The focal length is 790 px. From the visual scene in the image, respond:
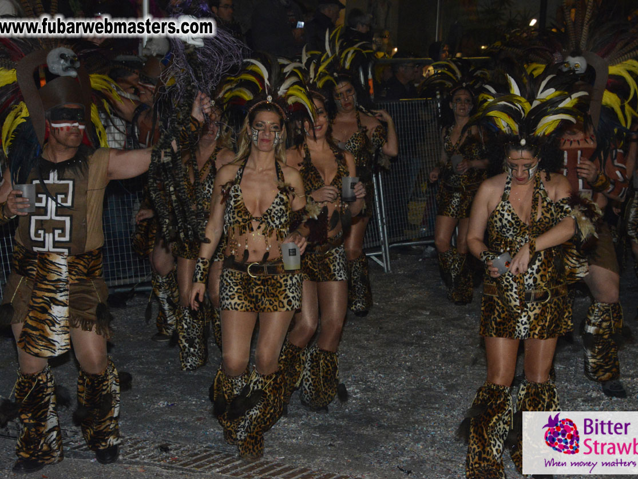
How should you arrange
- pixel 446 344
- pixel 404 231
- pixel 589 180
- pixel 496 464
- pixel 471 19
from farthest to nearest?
pixel 471 19, pixel 404 231, pixel 446 344, pixel 589 180, pixel 496 464

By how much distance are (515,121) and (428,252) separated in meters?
6.26

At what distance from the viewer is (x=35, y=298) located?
4844 mm

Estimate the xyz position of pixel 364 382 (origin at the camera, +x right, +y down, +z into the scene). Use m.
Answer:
(0.38, 1.18, 6.49)

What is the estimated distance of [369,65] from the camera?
856cm

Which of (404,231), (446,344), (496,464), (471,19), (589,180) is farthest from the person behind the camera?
(471,19)

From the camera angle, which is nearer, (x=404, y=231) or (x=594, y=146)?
(x=594, y=146)

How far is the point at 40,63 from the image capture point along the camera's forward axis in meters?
4.87

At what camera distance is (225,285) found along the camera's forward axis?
5014 millimetres

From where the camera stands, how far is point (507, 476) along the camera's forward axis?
479 cm

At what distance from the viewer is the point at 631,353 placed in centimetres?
710

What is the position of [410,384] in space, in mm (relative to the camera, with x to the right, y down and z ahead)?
(752, 1191, 6446)

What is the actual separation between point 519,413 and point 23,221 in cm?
326

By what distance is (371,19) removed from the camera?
1114 centimetres

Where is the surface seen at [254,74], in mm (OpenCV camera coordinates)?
(-447, -1139, 5453)

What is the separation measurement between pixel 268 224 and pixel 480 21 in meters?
14.6

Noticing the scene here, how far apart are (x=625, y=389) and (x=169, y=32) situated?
14.2 ft

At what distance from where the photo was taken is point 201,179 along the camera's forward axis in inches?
248

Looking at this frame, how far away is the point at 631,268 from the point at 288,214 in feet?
22.3

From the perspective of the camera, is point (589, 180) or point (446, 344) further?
point (446, 344)

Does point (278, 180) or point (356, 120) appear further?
point (356, 120)

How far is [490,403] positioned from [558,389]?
189cm

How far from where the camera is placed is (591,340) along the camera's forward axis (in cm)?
614
